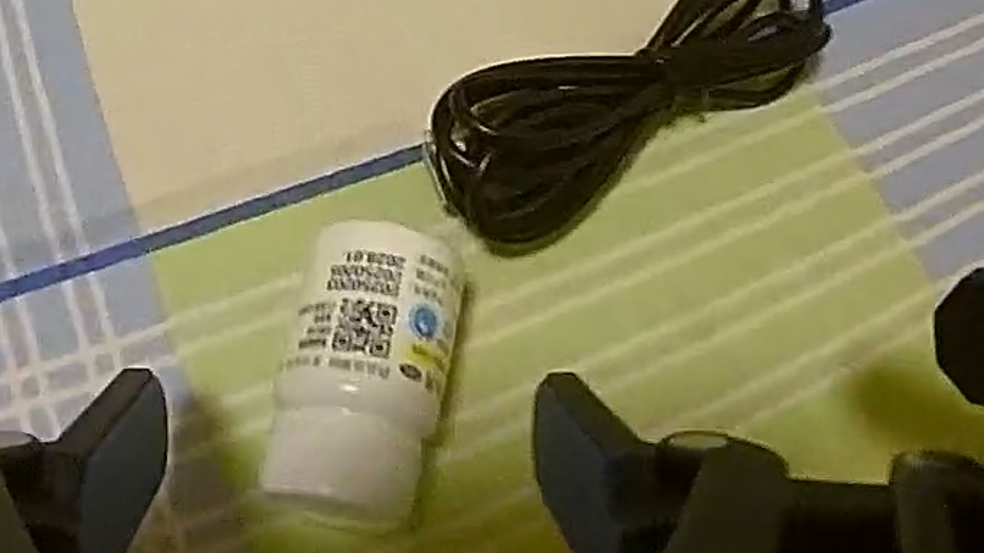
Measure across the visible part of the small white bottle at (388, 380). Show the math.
True size ≈ 2.7 cm
Edge pixels: (286, 352), (449, 397)
Size in pixels = √((449 − 286)² + (397 − 352)²) = 169 px
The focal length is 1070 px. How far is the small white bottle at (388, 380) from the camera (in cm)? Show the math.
Distance from the camera = focal length × true size ÷ size in pixels = 1070 × 2.7 ÷ 169 = 17.1 cm
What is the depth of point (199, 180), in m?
0.20
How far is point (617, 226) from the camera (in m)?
0.20
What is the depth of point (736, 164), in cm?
21.3
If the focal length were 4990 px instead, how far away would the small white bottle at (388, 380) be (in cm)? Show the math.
Distance from the camera = focal length × true size ÷ size in pixels = 4990 × 2.7 ÷ 169 = 79.7 cm
